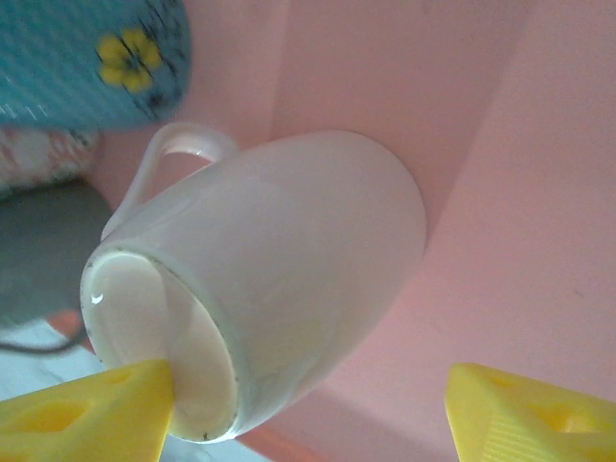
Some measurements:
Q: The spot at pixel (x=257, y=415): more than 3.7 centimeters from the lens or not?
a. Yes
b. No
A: a. Yes
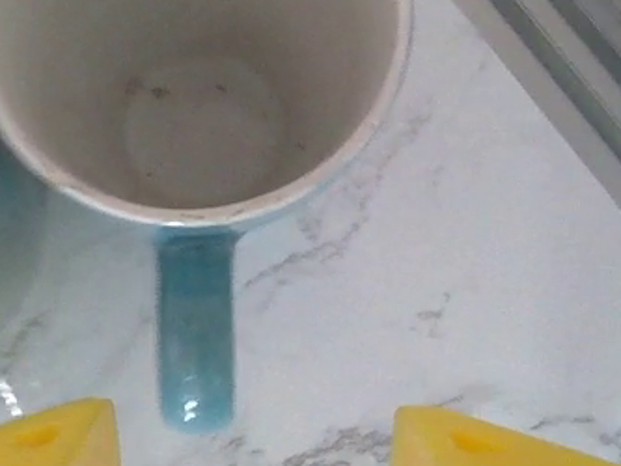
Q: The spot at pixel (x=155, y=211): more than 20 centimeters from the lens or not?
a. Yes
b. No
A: b. No
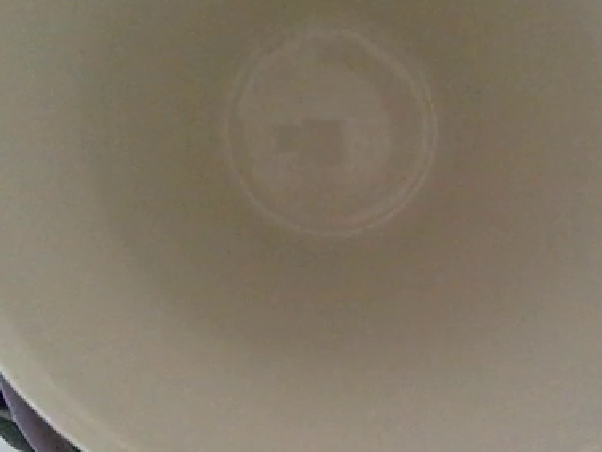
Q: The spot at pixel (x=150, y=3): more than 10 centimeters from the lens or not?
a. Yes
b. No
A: b. No
